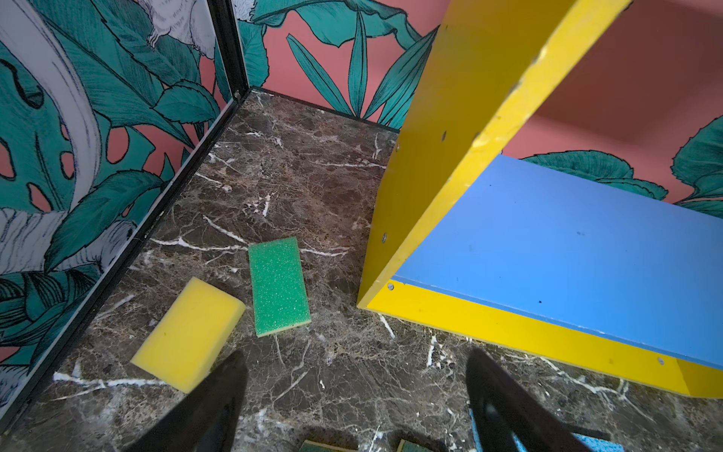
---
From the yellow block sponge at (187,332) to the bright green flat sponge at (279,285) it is 11.0 cm.
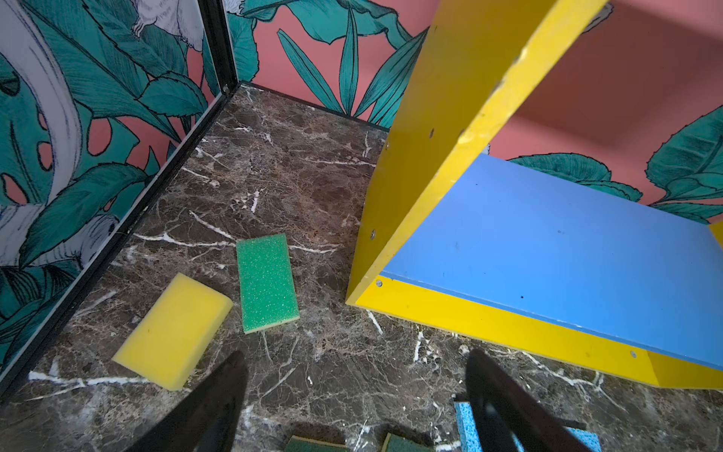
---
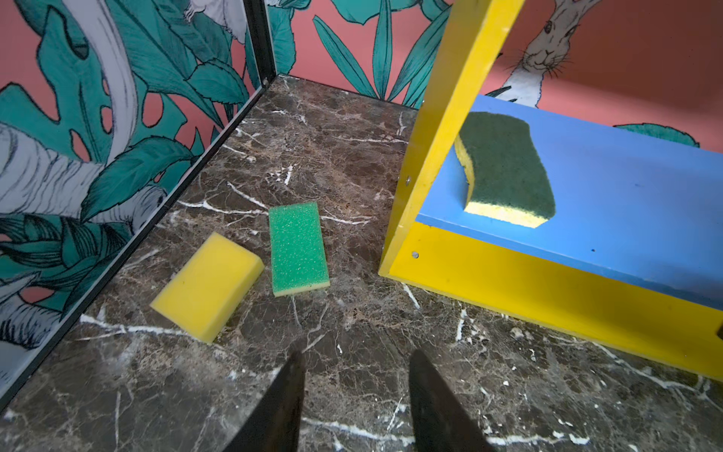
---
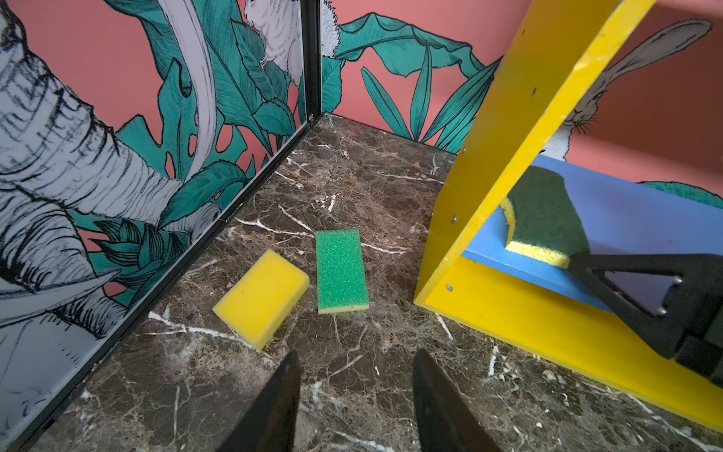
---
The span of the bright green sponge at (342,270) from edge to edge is 6.8 cm.
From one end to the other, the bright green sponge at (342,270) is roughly 11.6 cm.
